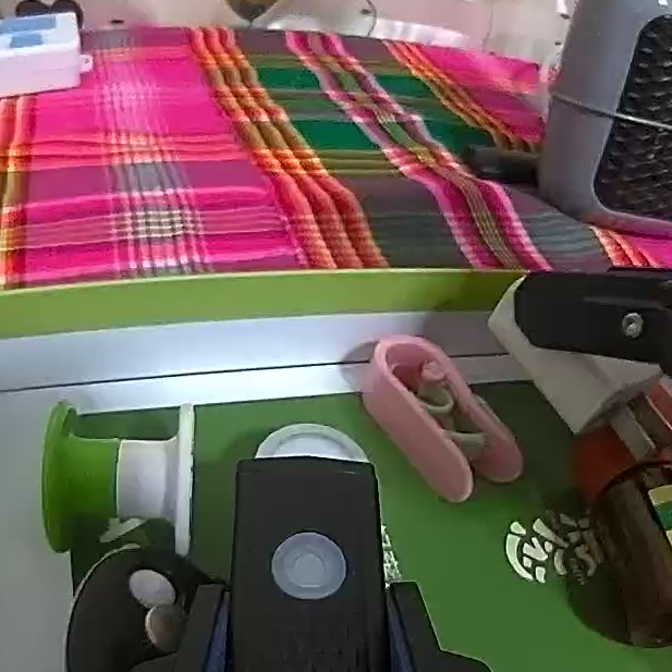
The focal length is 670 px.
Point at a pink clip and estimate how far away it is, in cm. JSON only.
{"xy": [413, 391], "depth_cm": 18.5}
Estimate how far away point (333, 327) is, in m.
0.185
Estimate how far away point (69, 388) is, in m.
0.175
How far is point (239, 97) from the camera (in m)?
0.323
